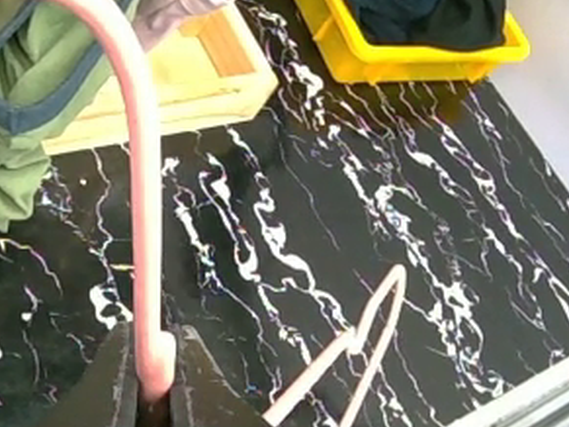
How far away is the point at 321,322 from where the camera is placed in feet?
2.07

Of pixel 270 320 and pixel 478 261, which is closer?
pixel 270 320

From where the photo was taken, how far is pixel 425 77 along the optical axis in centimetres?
85.9

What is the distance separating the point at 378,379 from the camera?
63.1cm

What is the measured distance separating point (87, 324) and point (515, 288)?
432 mm

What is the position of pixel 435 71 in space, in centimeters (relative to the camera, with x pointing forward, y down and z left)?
(84.8, -15.0, -15.6)

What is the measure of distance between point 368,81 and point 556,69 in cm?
22.5

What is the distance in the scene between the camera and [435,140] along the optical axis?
0.83 m

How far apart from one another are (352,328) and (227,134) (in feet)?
0.67

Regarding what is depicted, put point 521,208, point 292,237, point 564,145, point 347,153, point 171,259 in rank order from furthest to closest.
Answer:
point 564,145 > point 521,208 > point 347,153 > point 292,237 > point 171,259

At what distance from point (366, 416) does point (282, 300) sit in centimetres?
11.1

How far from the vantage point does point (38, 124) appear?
15.32 inches

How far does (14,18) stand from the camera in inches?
15.45

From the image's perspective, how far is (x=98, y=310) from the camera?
538 mm

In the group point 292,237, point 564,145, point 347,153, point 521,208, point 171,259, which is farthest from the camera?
point 564,145

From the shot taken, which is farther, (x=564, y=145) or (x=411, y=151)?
(x=564, y=145)

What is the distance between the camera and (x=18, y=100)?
0.39 m

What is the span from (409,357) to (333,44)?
31.9cm

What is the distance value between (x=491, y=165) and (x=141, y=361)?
0.78 metres

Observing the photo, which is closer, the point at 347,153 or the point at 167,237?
the point at 167,237

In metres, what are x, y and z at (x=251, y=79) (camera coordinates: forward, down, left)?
(0.661, -0.114, 0.030)

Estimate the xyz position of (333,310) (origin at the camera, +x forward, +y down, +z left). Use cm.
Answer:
(64.4, 8.1, -3.9)

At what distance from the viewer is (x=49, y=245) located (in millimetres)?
544
